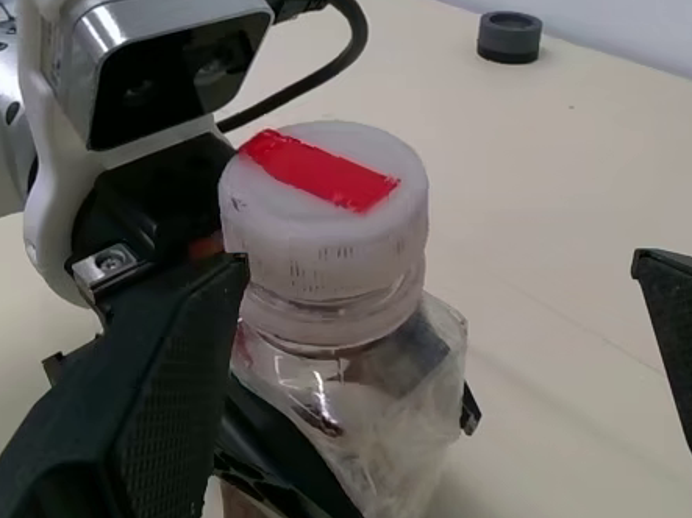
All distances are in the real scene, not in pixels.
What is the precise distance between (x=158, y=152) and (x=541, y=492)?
0.19 metres

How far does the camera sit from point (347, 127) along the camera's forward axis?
142 millimetres

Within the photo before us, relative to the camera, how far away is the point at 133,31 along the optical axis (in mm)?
118

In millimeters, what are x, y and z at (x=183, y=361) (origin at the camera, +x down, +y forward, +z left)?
(12, 76, 19)

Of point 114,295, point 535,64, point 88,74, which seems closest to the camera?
point 88,74

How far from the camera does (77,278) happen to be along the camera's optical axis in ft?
0.51

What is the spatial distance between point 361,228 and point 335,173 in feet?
0.06

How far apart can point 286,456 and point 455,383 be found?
0.153ft

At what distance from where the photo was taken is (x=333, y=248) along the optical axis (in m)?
0.11

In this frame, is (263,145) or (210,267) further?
(263,145)

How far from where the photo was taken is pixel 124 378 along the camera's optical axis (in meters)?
0.07

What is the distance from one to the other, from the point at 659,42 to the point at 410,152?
0.61m

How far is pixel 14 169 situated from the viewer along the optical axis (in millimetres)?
200

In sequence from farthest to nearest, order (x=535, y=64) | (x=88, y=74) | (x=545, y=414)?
(x=535, y=64)
(x=545, y=414)
(x=88, y=74)

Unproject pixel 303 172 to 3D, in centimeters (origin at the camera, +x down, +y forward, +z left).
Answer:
(-1.8, 12.7, 0.9)

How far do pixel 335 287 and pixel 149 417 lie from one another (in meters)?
0.06

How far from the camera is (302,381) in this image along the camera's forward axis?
130 mm

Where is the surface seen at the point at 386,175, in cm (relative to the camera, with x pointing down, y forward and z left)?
(-1.7, 12.5, -0.8)

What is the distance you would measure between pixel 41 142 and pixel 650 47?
644 millimetres

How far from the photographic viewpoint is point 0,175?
0.20 metres

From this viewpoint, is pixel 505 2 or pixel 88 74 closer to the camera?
pixel 88 74

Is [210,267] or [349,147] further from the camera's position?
[349,147]

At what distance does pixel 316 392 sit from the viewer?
130 millimetres
